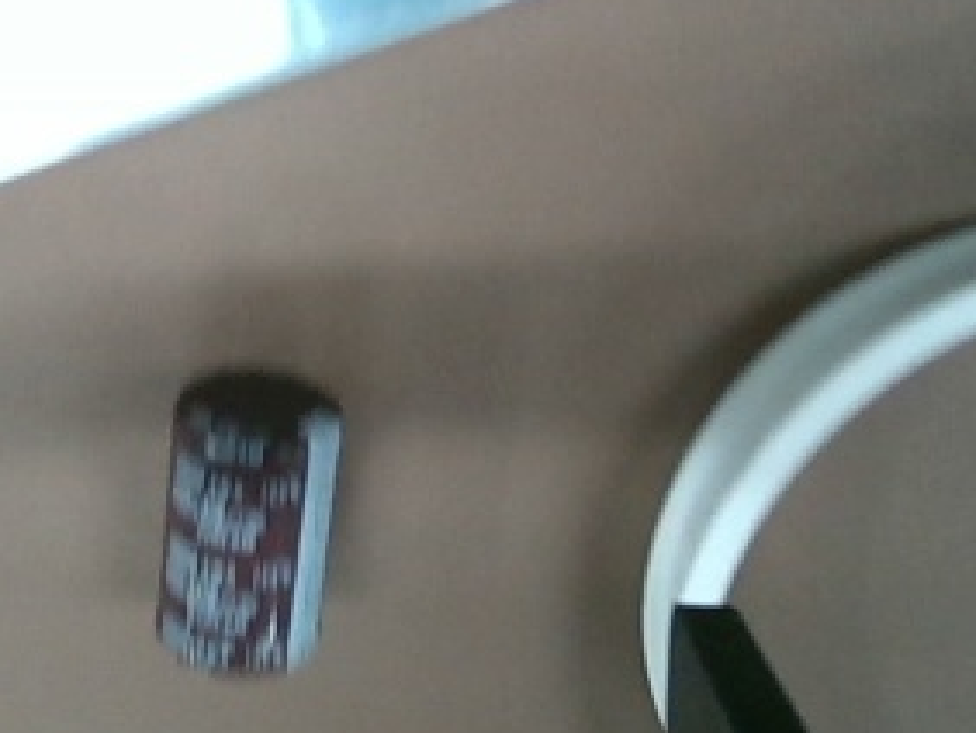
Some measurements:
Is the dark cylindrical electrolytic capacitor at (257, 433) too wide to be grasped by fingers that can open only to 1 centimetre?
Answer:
yep
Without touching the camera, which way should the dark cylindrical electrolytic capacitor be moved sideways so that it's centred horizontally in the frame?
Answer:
right
